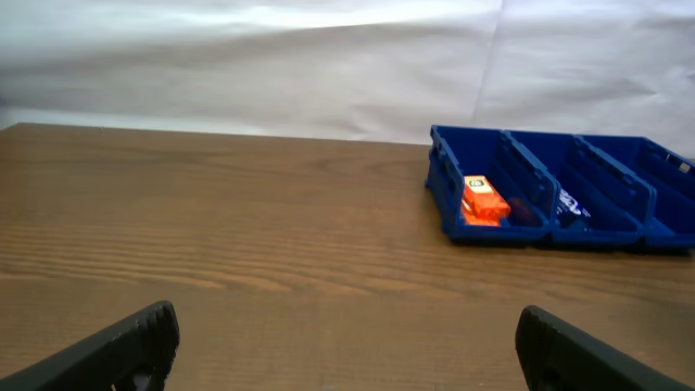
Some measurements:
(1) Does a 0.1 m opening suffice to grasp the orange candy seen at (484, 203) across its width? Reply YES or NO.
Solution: YES
